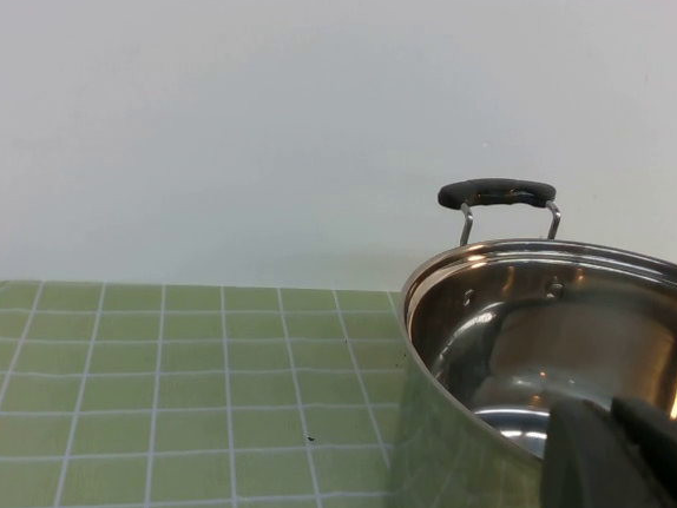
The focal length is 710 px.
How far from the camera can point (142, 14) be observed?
51.3cm

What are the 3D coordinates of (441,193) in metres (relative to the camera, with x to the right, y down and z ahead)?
(0.065, -0.038, 0.451)

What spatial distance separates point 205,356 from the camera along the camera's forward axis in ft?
1.705

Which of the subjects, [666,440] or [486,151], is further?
[486,151]

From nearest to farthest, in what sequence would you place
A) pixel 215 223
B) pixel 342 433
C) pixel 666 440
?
pixel 666 440 → pixel 342 433 → pixel 215 223

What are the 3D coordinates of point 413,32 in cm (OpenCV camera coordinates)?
(5.6, -16.8, 54.6)

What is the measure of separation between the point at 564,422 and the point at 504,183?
0.381m

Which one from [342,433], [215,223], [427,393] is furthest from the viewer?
[215,223]

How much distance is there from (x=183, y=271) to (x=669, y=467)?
54.5 centimetres

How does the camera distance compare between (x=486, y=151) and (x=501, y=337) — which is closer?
(x=501, y=337)

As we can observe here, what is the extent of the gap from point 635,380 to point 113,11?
43.3 cm

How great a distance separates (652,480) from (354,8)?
0.493 m

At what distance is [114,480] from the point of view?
0.402 meters

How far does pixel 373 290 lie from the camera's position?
64.1cm

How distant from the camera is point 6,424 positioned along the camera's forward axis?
0.432m

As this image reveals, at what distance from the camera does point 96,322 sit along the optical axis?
1.786 ft

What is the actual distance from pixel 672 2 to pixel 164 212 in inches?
17.02

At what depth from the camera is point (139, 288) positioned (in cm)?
59.8

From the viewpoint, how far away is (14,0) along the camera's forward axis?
1.631 feet

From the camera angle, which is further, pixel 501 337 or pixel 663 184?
pixel 663 184

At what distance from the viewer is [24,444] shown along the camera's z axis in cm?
41.8

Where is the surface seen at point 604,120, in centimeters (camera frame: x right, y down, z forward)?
(22.0, -11.0, 60.1)

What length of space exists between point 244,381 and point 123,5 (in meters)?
0.279
